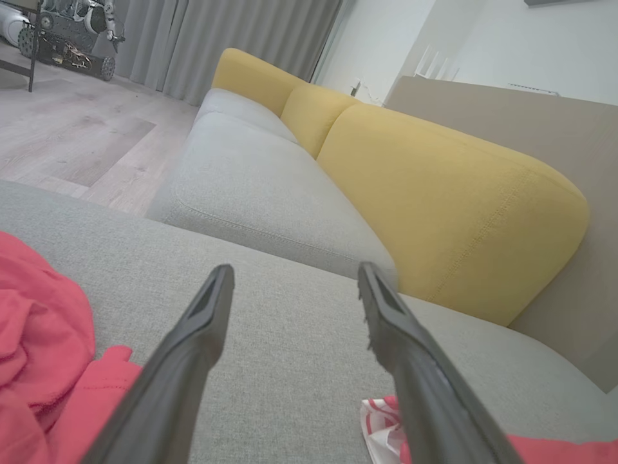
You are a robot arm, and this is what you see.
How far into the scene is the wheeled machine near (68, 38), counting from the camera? Roughly 239 cm.
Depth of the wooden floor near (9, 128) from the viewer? Estimated at 118 cm.
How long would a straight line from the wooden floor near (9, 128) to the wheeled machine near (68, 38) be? 179 cm or so.
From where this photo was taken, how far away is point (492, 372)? Around 40 cm.
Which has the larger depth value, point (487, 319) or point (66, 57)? Point (66, 57) is more distant.
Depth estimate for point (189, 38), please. Close to 310 cm.
